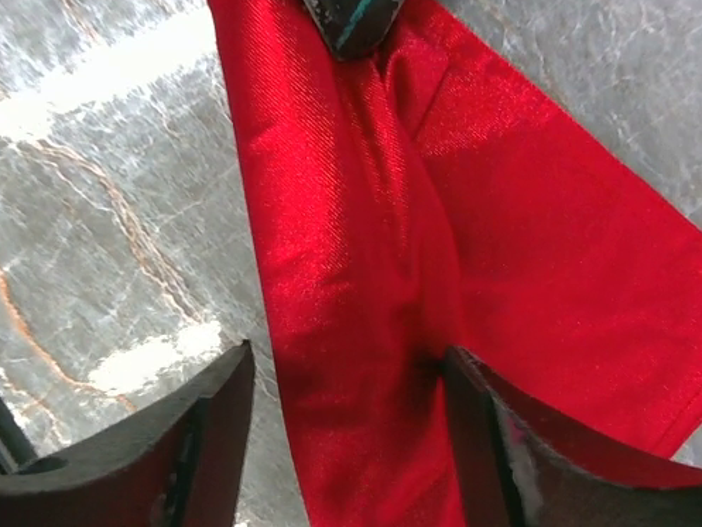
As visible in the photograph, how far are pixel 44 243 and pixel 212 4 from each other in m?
0.080

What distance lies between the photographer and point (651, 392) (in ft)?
0.555

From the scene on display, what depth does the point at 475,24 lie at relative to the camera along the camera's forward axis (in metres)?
0.148

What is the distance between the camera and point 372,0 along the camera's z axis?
0.400ft

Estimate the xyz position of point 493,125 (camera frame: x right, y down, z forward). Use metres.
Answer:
(0.039, -0.038, 0.152)

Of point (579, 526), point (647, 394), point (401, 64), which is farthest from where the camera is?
point (647, 394)

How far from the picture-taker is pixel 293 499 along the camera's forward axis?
17.5cm

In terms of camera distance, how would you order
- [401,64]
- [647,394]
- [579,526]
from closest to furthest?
[579,526] → [401,64] → [647,394]

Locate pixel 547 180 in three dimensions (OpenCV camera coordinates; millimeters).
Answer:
(55, -23, 156)

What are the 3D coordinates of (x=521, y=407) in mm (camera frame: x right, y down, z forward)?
(31, 26, 98)

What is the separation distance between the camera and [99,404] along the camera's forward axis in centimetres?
16.5

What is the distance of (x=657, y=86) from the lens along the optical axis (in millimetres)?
153

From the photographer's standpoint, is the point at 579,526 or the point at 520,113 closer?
the point at 579,526

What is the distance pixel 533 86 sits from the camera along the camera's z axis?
0.151 meters

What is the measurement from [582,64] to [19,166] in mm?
156

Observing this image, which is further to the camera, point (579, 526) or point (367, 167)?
point (367, 167)

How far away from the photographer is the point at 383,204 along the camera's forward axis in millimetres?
148

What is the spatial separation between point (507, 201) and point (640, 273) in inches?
1.84

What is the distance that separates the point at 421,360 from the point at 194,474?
79 mm

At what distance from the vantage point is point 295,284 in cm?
14.6

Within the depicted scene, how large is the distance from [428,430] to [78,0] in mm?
149

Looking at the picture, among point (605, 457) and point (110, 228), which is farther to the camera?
point (110, 228)

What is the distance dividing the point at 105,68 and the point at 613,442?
0.145 metres
